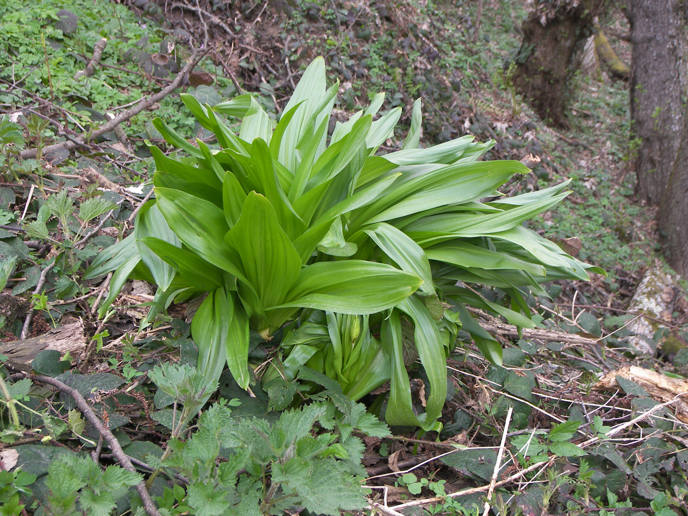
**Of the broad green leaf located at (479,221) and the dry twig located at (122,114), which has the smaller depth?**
The broad green leaf, it seems.

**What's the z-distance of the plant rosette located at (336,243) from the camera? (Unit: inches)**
The plant rosette located at (336,243) sits about 26.4 inches away.

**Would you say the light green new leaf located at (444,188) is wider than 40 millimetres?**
yep

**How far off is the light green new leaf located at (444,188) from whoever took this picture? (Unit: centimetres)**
Roughly 76.4 centimetres.

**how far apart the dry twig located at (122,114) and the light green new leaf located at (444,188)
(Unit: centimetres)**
approx 79.1 centimetres

